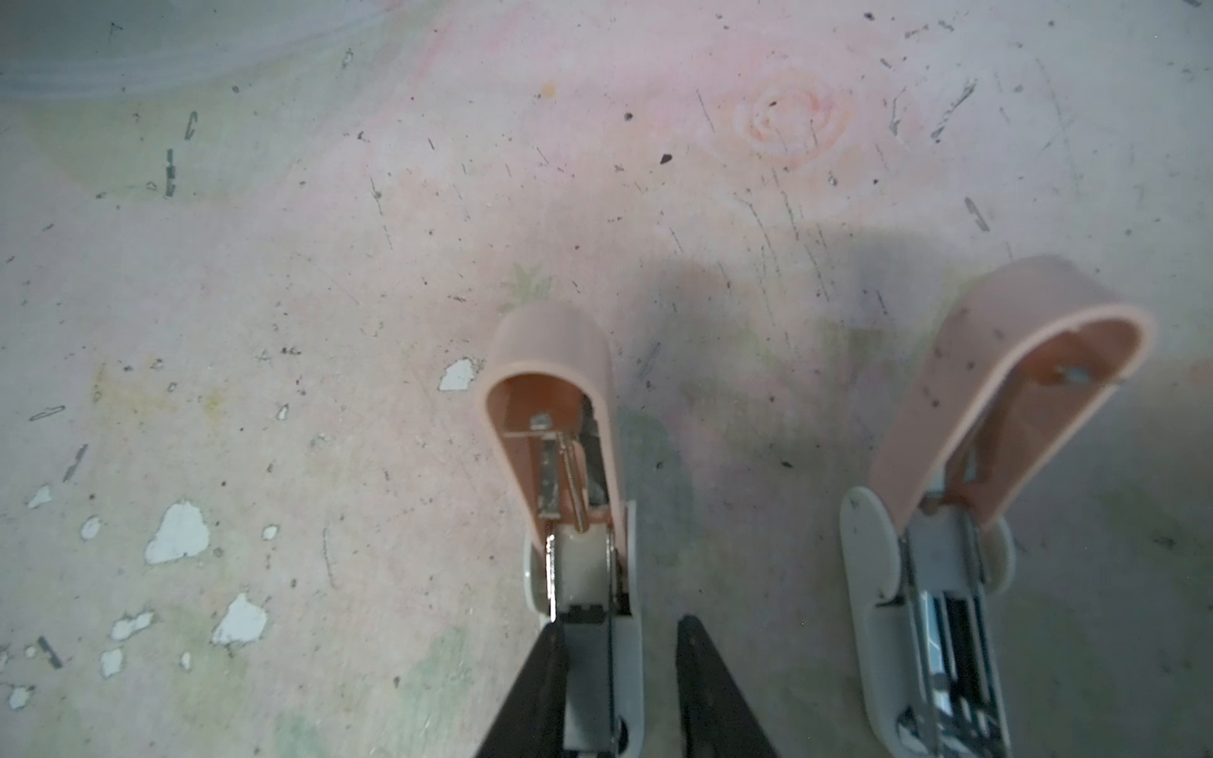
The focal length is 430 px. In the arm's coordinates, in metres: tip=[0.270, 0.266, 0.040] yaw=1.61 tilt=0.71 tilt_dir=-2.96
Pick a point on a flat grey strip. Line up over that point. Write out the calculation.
Flat grey strip: pixel (589, 681)
Where the gripper would land: (615, 632)
Gap right in the image ≈ -0.005 m
Gap up in the image ≈ -0.010 m
Image right, in the arm's axes = (cos(yaw), sin(yaw)) = (cos(1.61), sin(1.61)) = (-0.039, 0.999)
Image up, in the arm's axes = (-sin(yaw), cos(yaw)) = (-0.999, -0.039)
Move = gap right × image right + gap up × image up = -0.005 × (-0.039, 0.999) + (-0.010) × (-0.999, -0.039) = (0.010, -0.005) m
Target = tip + move = (0.270, 0.266) + (0.010, -0.005) = (0.280, 0.261) m
Distance to move = √(0.010² + (-0.005)²) = 0.011 m
Already lined up (within 0.02 m)? 0.011 < 0.02, so yes
